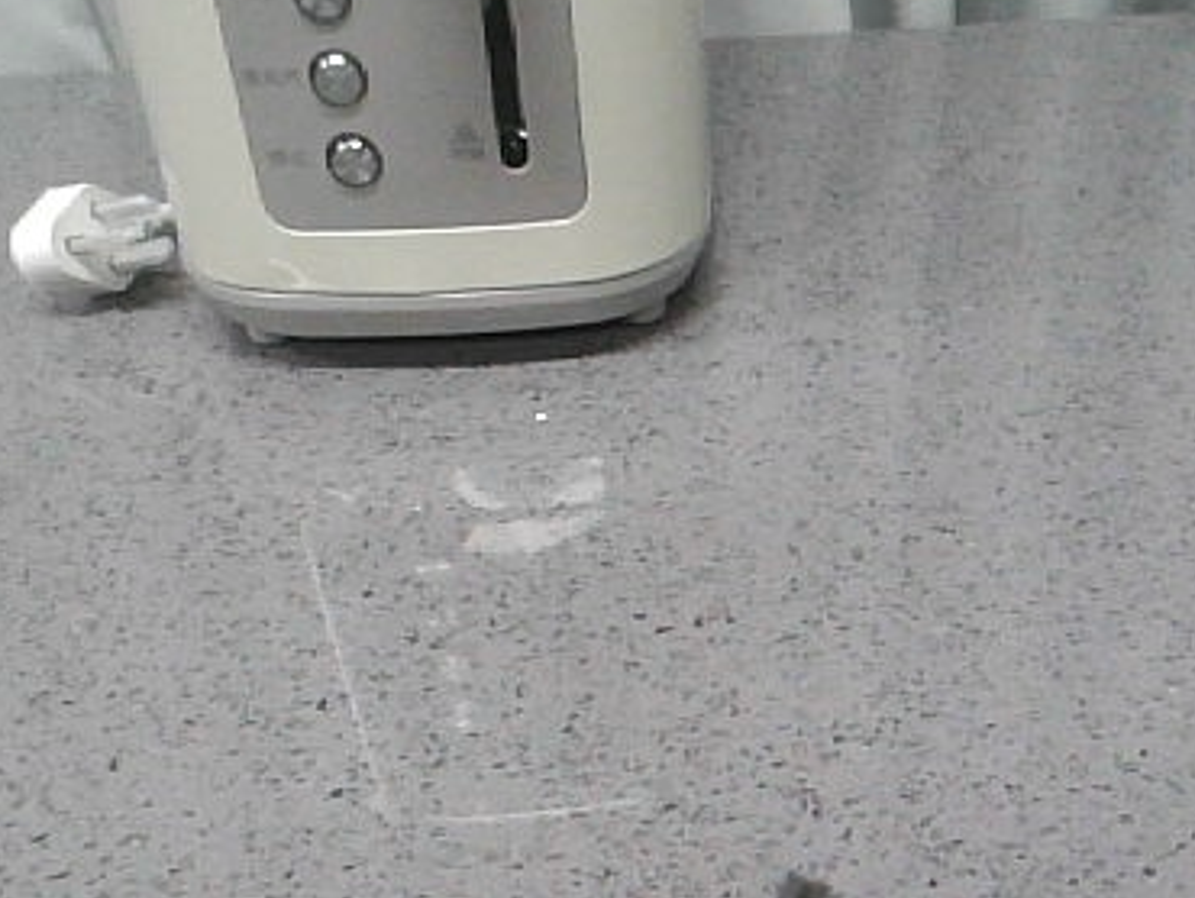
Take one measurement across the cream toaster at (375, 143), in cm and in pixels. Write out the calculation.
Actual size ≈ 14.2 cm
Endpoints: (156, 143), (705, 143)
Size in pixels = 705 − 156 = 549 px
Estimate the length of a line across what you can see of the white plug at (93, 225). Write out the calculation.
Actual size ≈ 3.3 cm
Endpoints: (93, 185), (93, 298)
Size in pixels = 298 − 185 = 113 px
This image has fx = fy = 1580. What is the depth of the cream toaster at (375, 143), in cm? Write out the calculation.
Depth = focal length × actual size / size in pixels = 1580 × 14.2 / 549 = 40.9 cm
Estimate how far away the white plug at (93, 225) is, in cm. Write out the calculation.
Depth = focal length × actual size / size in pixels = 1580 × 3.3 / 113 = 46.1 cm
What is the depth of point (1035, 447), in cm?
41.3
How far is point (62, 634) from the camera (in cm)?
36.2
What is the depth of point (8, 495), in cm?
40.6
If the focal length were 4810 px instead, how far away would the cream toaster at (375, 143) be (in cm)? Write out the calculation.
Depth = focal length × actual size / size in pixels = 4810 × 14.2 / 549 = 124.4 cm
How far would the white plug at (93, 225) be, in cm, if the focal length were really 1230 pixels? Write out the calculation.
Depth = focal length × actual size / size in pixels = 1230 × 3.3 / 113 = 35.9 cm
